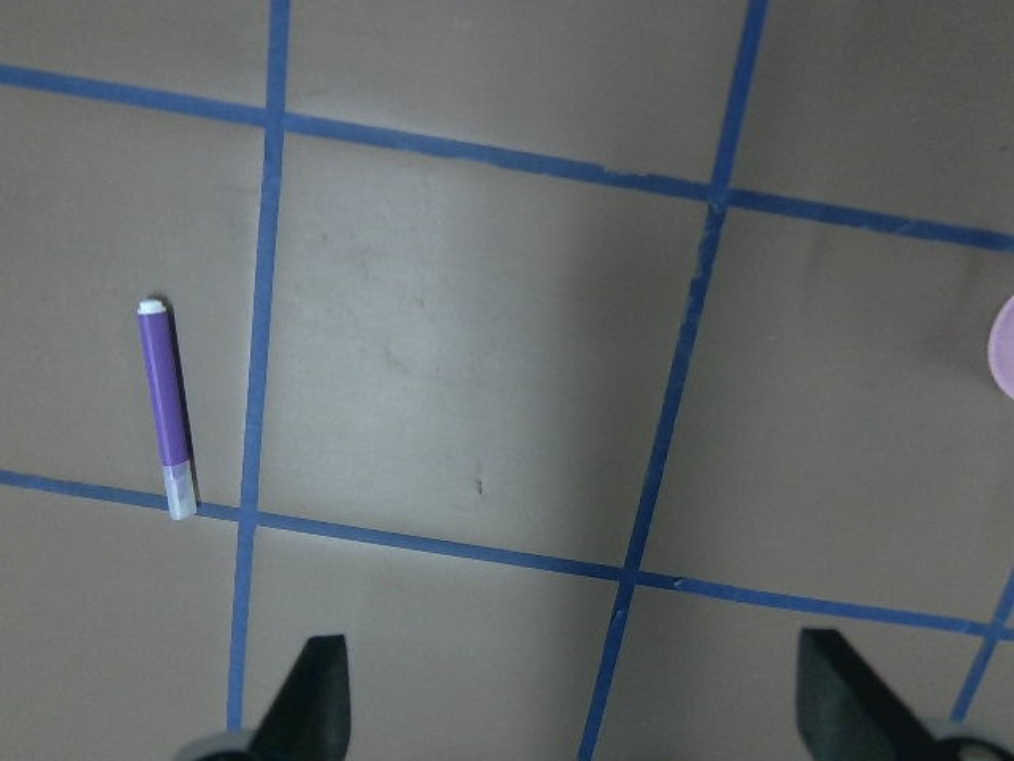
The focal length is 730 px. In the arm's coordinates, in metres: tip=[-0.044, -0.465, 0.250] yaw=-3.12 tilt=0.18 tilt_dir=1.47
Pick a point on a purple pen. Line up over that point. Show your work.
Purple pen: pixel (152, 317)
Where the gripper would land: (544, 347)
Gap right in the image ~ -0.218 m
Gap up in the image ~ 0.025 m
Image right, in the arm's axes = (cos(yaw), sin(yaw)) = (cos(-3.12), sin(-3.12)) = (-1.000, -0.022)
Image up, in the arm's axes = (-sin(yaw), cos(yaw)) = (0.022, -1.000)
Move = gap right * image right + gap up * image up = -0.218 * (-1.000, -0.022) + 0.025 * (0.022, -1.000) = (0.219, -0.020) m
New position = tip + move = (-0.044, -0.465) + (0.219, -0.020) = (0.175, -0.485) m
Distance to move = sqrt(0.219**2 + (-0.020)**2) = 0.220 m
Lined up before moving (within 0.02 m)? 0.220 >= 0.02, so no
